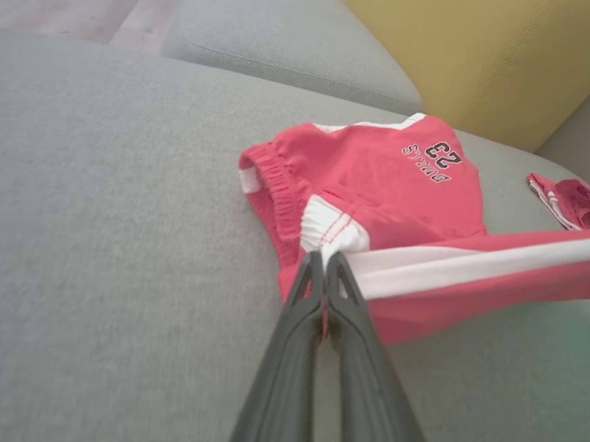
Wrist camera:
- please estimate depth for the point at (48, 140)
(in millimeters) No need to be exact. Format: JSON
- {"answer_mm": 230}
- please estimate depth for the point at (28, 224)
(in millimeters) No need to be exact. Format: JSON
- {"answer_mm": 183}
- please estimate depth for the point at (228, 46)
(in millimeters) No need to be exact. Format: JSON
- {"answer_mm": 547}
